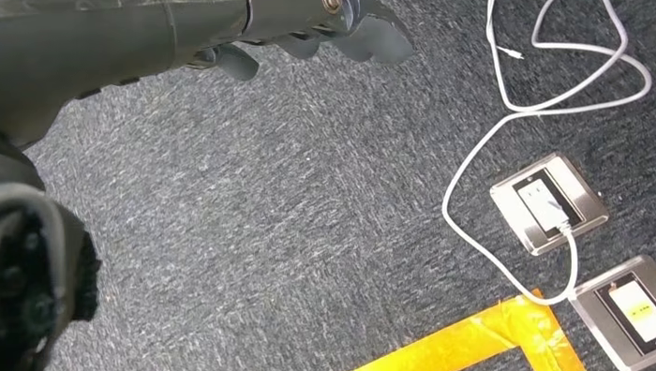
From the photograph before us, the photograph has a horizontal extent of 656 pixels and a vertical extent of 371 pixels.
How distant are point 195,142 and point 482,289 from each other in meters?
0.60

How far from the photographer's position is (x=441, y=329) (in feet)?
1.98

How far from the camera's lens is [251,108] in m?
0.80

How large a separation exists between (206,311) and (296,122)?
39.2cm

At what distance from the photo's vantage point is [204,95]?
840 millimetres

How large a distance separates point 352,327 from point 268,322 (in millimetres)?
153

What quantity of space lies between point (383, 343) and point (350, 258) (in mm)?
143

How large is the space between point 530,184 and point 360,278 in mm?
296

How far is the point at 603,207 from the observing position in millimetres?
562

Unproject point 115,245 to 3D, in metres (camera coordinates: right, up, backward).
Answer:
(-0.453, -0.129, -0.839)

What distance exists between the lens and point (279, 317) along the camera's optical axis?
693 millimetres

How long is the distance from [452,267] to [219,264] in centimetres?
41.7

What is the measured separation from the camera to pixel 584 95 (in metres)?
0.60

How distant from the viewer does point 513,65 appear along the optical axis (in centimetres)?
64.6

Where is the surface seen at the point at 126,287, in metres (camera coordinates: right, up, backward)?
(-0.415, -0.210, -0.810)

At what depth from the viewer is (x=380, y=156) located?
0.69 m

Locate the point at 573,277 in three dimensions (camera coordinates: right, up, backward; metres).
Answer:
(0.324, -0.122, -0.537)

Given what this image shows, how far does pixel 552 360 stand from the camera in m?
0.55

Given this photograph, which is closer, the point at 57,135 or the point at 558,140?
the point at 558,140

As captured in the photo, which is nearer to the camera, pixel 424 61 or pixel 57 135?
pixel 424 61
